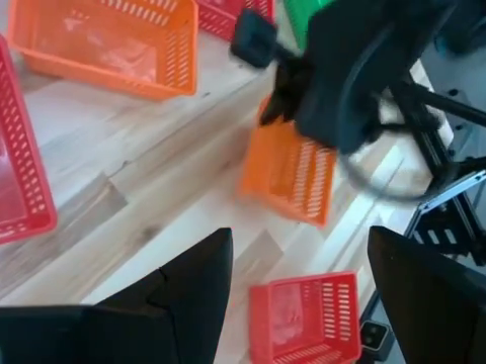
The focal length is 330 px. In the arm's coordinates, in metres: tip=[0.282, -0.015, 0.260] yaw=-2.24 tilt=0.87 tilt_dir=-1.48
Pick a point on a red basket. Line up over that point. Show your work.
Red basket: pixel (304, 317)
Spot straight below the gripper: (99, 250)
Error right in the picture ≈ 0.269 m
Error up in the picture ≈ -0.092 m
Picture right, in the arm's axes = (cos(yaw), sin(yaw)) = (cos(-2.24), sin(-2.24)) = (-0.620, -0.784)
Picture up, in the arm's axes = (-sin(yaw), cos(yaw)) = (0.784, -0.620)
Move = error right × picture right + error up × picture up = 0.269 × (-0.620, -0.784) + (-0.092) × (0.784, -0.620) = (-0.239, -0.154) m
Target = tip + move = (0.282, -0.015) + (-0.239, -0.154) = (0.043, -0.169) m
Distance to move = √((-0.239)² + (-0.154)²) = 0.284 m
Lined up already (within 0.02 m)? 0.284 ≥ 0.02, so no
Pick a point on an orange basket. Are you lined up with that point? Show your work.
Orange basket: pixel (115, 44)
Spot straight below the gripper: (99, 250)
Error right in the picture ≈ -0.005 m, after correcting for the viewing angle (in raw pixels, the point is right of the landing spot)
Error up in the picture ≈ 0.216 m
Picture right, in the arm's axes = (cos(yaw), sin(yaw)) = (cos(-2.24), sin(-2.24)) = (-0.620, -0.784)
Picture up, in the arm's axes = (-sin(yaw), cos(yaw)) = (0.784, -0.620)
Move = error right × picture right + error up × picture up = -0.005 × (-0.620, -0.784) + 0.216 × (0.784, -0.620) = (0.172, -0.130) m
Target = tip + move = (0.282, -0.015) + (0.172, -0.130) = (0.454, -0.145) m
Distance to move = √(0.172² + (-0.130)²) = 0.216 m
Lined up (within 0.02 m)? 0.216 ≥ 0.02, so no
